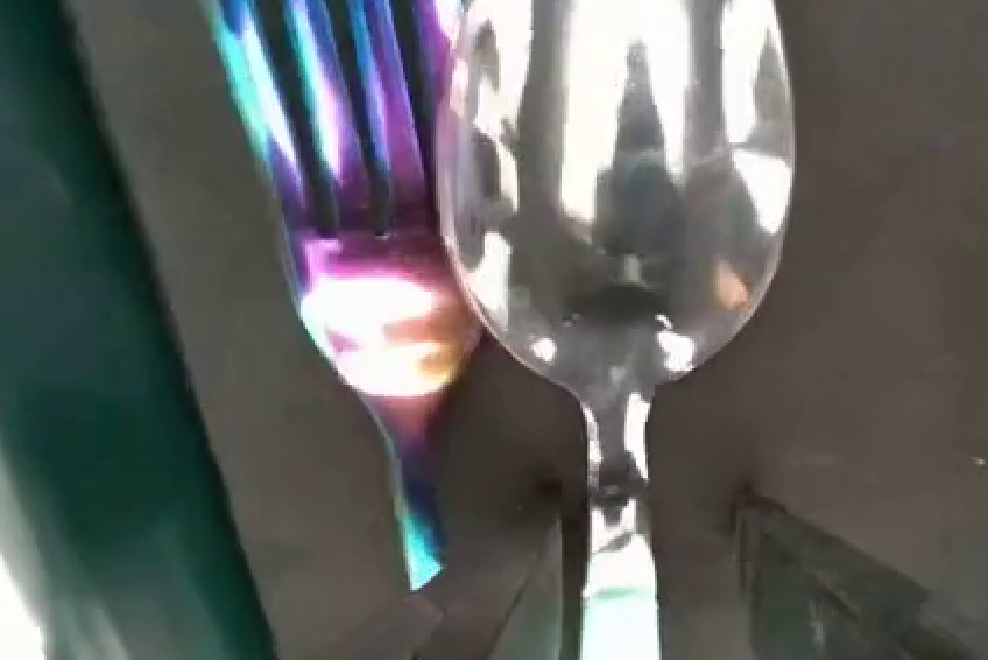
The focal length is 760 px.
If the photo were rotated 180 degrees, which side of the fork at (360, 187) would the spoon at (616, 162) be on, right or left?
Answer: left
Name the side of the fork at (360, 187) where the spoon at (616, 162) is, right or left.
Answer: right
